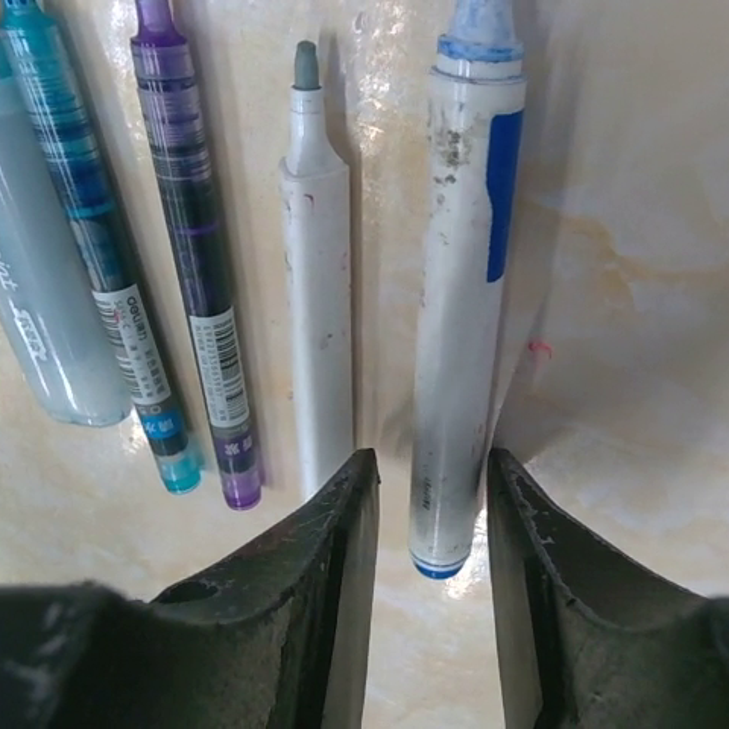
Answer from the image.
What side-to-side motion aligns the claw with the white marker at <480, 84>? Answer in cm. Answer in a sentence. Taken left-right from the claw, the white marker at <480, 84> is located 0.8 cm to the right.
Along the gripper's pointing direction, how far is the fingertip plane from the white marker at <480, 84>? Answer in cm. Answer in a sentence. The approach depth from the fingertips to the white marker at <480, 84> is about 1.3 cm.
